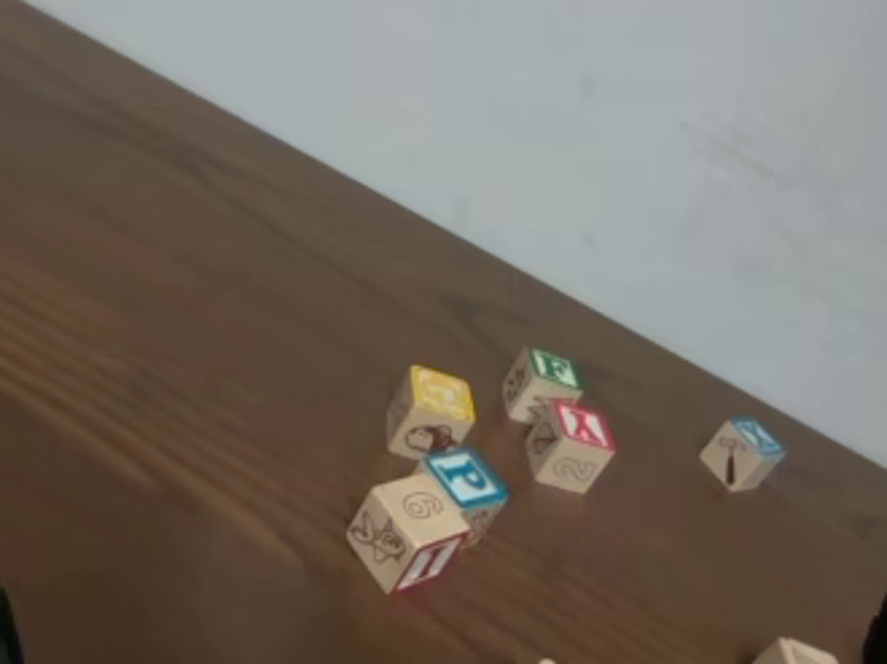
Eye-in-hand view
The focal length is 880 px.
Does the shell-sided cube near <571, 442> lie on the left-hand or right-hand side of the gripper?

right

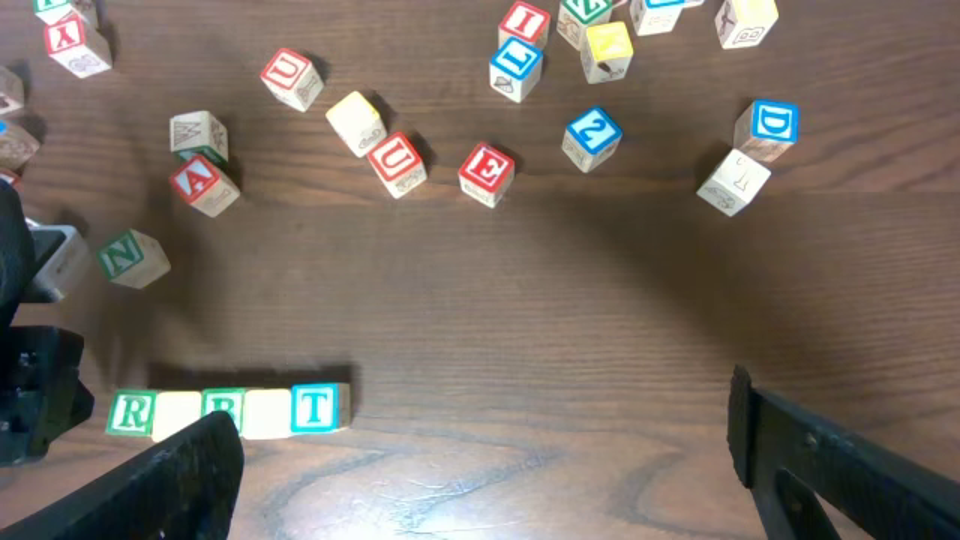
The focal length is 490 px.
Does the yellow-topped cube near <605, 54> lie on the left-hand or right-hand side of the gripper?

right

